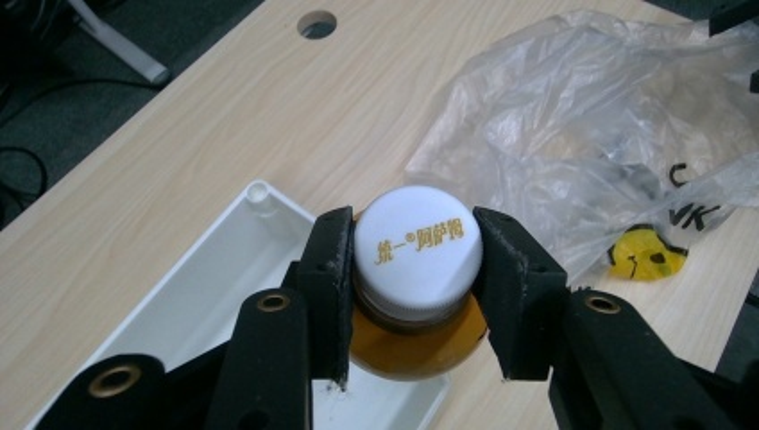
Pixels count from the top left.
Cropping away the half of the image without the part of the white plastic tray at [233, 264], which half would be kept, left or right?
Left.

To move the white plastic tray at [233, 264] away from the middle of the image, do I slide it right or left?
Left.

